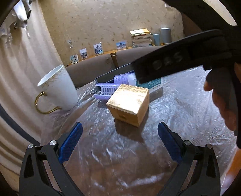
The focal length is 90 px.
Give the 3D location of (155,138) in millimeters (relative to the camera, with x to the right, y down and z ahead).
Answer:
(62, 70, 140)

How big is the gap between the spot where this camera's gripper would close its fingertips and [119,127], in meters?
0.05

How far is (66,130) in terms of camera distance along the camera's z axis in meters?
0.20

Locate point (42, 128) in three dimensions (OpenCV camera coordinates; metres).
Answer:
(-0.259, 0.102, 0.219)

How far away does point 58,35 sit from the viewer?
1036 millimetres

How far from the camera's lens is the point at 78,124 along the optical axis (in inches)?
4.04

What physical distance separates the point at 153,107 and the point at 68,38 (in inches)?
64.12

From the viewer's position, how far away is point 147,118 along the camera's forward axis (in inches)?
6.82

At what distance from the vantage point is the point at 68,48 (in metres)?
1.22

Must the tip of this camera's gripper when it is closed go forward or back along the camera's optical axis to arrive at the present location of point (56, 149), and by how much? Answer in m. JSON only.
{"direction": "back", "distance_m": 0.072}

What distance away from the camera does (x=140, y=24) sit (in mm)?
936

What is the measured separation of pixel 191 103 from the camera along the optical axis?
6.43 inches

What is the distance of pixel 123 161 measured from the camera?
0.412 ft

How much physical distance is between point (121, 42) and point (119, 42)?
2.8 centimetres

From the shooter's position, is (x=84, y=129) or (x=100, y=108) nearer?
(x=84, y=129)

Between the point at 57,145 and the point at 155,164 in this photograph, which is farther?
the point at 155,164

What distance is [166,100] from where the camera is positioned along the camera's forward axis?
19.0 cm

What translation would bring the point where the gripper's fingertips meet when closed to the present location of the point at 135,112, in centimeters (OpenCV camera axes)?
(2.4, -1.3, 0.6)

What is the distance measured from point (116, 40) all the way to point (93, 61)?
0.46 metres

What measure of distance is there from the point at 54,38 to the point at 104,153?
186.9 centimetres

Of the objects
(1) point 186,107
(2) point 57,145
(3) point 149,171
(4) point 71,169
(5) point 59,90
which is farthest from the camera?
(5) point 59,90

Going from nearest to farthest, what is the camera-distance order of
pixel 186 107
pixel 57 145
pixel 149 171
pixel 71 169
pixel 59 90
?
pixel 57 145, pixel 149 171, pixel 71 169, pixel 186 107, pixel 59 90

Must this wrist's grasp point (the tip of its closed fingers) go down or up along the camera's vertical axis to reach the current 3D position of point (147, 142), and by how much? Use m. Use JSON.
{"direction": "down", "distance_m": 0.041}

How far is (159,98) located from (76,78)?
1.31m

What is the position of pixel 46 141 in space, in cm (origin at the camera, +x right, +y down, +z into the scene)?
(-20.9, 12.4, 17.9)

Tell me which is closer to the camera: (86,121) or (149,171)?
(149,171)
